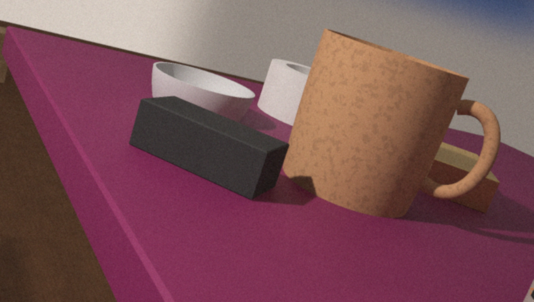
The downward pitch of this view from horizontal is 14°.
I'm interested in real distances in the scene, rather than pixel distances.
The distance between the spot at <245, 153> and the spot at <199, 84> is 0.225 metres.
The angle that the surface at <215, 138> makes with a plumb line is 0°.
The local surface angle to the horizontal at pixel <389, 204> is 84°.
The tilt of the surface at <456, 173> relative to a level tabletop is 90°.
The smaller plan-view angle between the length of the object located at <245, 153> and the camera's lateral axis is 22°.
